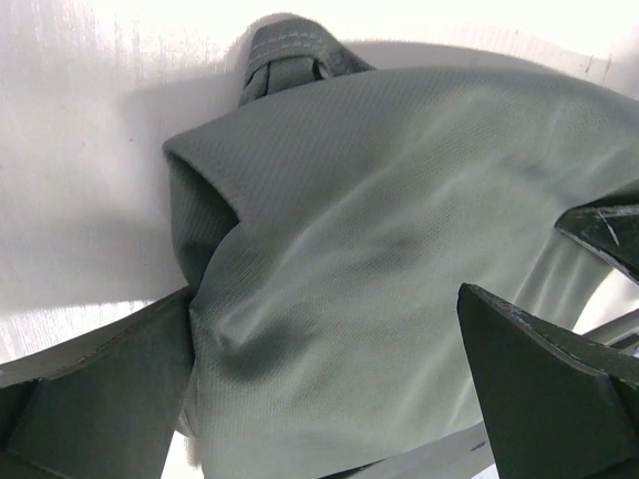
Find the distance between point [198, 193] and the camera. I'd estimate 0.127 m.
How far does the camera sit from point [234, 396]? That's 0.155 m.
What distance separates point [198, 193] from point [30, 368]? ~0.063 m
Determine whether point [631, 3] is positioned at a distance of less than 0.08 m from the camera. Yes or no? no
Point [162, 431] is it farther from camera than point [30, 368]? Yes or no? yes
